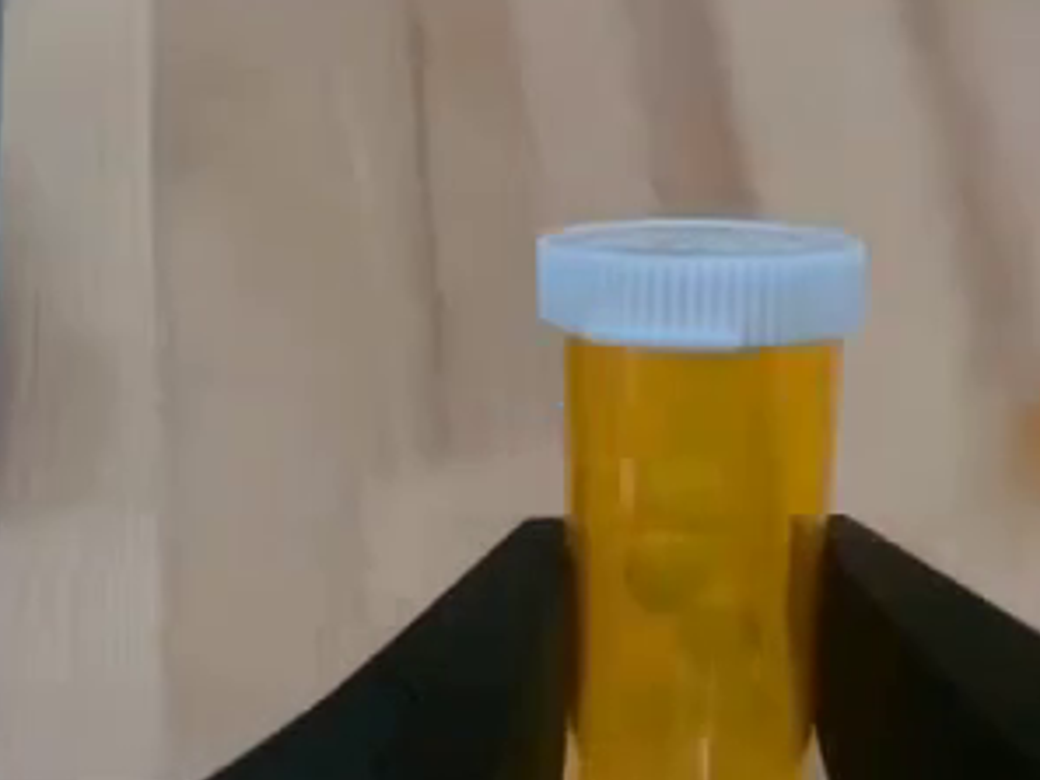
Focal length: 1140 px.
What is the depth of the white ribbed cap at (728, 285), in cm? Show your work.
Physical size ≈ 2.5 cm
Endpoints: (541, 285), (863, 285)
Size in pixels = 863 - 541 = 322 px
Depth = focal length · physical size / size in pixels = 1140 · 2.5 / 322 = 8.9 cm
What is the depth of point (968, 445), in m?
0.22
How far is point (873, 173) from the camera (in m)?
0.24
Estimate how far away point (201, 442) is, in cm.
25.3
